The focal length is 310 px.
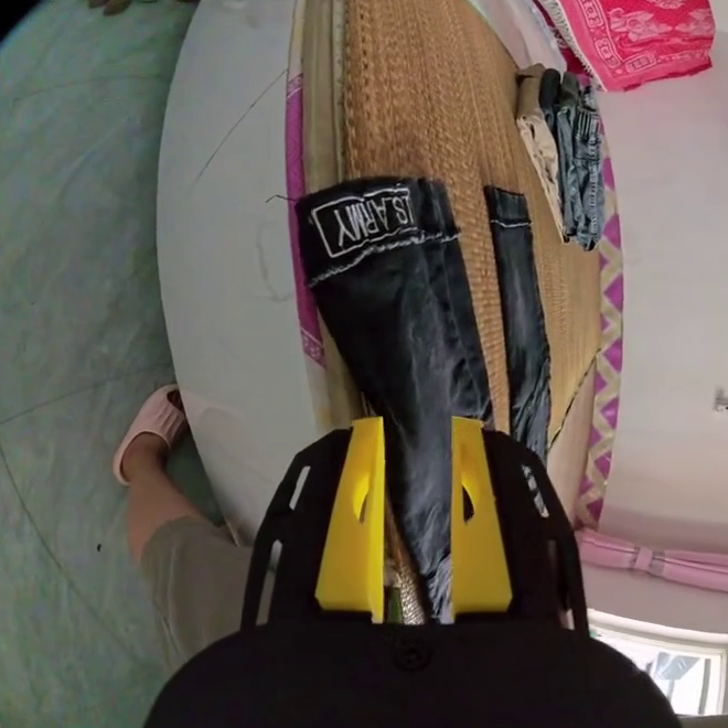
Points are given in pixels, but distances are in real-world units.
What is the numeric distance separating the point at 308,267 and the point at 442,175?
204 millimetres

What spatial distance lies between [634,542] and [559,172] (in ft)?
10.095

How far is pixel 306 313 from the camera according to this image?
225mm

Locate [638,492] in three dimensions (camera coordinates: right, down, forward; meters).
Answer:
(2.269, 1.004, 1.766)

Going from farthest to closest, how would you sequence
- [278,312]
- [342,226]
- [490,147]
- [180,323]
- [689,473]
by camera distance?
1. [689,473]
2. [180,323]
3. [490,147]
4. [278,312]
5. [342,226]

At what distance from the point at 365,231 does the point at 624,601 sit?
9.485 ft

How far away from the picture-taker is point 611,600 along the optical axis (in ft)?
4.525

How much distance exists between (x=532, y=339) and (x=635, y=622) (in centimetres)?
255.0

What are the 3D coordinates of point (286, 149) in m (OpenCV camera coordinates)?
(-0.064, -0.163, 0.209)

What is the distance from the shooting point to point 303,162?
208mm

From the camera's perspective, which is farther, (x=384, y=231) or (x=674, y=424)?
(x=674, y=424)

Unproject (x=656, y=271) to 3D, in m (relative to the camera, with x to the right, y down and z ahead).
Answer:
(1.946, -0.749, 1.491)

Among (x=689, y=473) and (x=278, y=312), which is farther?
(x=689, y=473)

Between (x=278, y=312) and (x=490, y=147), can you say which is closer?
(x=278, y=312)

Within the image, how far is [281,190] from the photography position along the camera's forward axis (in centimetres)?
21.7

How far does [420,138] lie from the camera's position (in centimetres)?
26.7

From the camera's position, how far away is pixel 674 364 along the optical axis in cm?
148.3

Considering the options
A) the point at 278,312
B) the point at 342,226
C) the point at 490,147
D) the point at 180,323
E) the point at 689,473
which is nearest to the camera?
the point at 342,226

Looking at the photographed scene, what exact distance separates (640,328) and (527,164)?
194.8cm

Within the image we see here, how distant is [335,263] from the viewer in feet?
0.639

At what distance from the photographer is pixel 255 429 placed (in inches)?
13.75

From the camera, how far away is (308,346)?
0.230 m

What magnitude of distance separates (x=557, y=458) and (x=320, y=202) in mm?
1018
